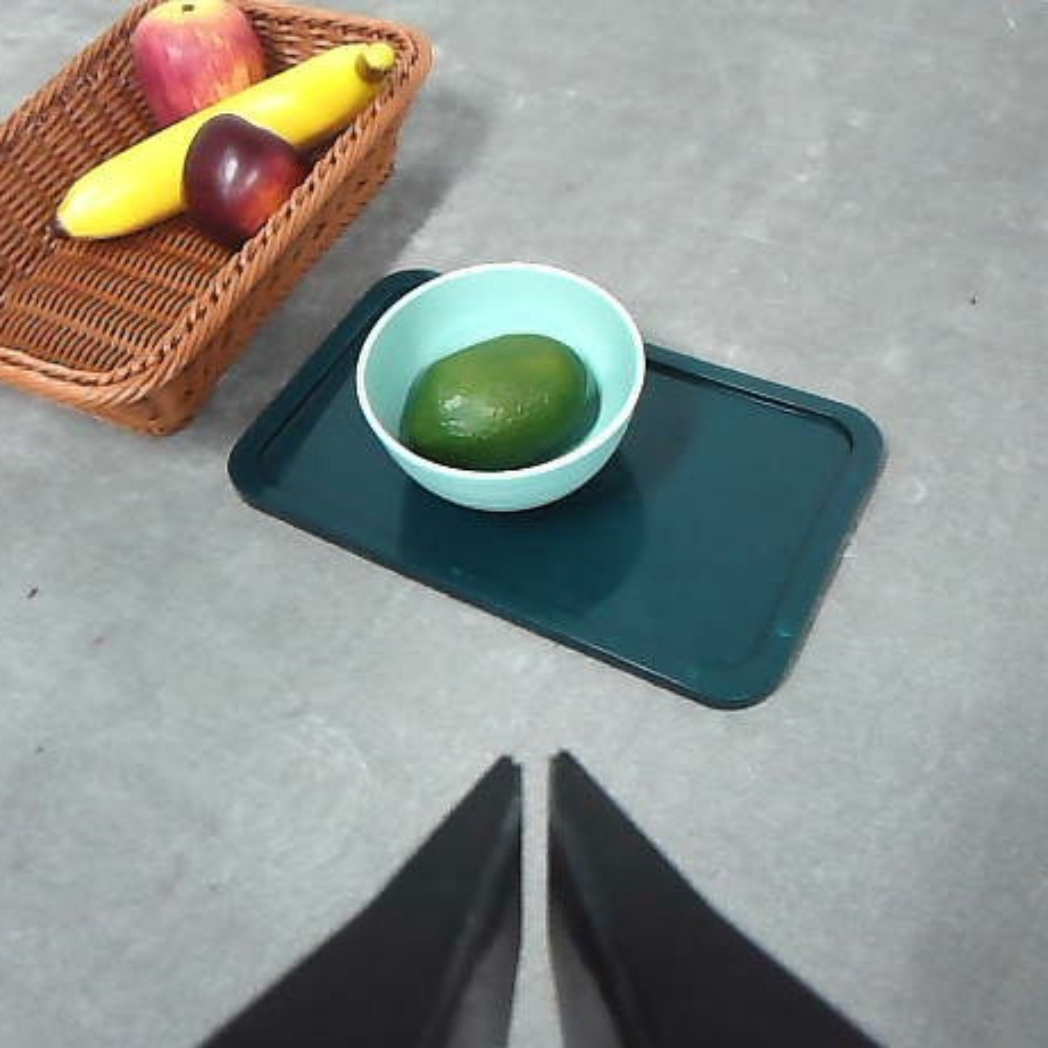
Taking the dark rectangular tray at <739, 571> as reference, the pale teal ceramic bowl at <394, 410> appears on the left side in the photo.
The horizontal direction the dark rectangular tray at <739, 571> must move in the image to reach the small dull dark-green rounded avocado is left.
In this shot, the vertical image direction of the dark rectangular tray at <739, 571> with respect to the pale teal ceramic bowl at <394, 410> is down.
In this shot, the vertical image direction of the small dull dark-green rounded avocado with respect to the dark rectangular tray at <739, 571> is up.
